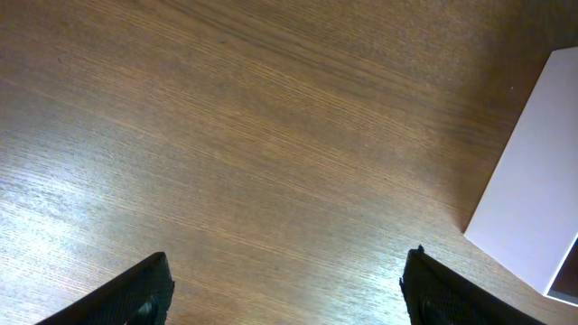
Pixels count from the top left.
Between the spot at pixel (551, 223) and the spot at pixel (434, 196), what's closest to the camera?
A. the spot at pixel (551, 223)
B. the spot at pixel (434, 196)
A. the spot at pixel (551, 223)

Guess how far the spot at pixel (284, 236) is from the lens.
A. 14.0 cm
B. 29.3 cm
C. 6.7 cm
D. 61.2 cm
B. 29.3 cm

Tell me by how much the spot at pixel (367, 287) is farther from the camera than the spot at pixel (71, 48).
A. 6.5 cm
B. 3.1 cm
C. 13.6 cm
A. 6.5 cm

How far is the spot at pixel (537, 119) from where the picture was taken?
A. 25.3 cm
B. 51.6 cm
C. 12.4 cm
A. 25.3 cm

Distance between the spot at pixel (67, 38) and the spot at pixel (537, 119) please
A. 79.8 cm
B. 304.7 cm
C. 40.9 cm
D. 156.0 cm
C. 40.9 cm

Let me know the depth of the spot at pixel (67, 38).
A. 145.8 cm
B. 80.2 cm
C. 24.3 cm
D. 44.2 cm
C. 24.3 cm

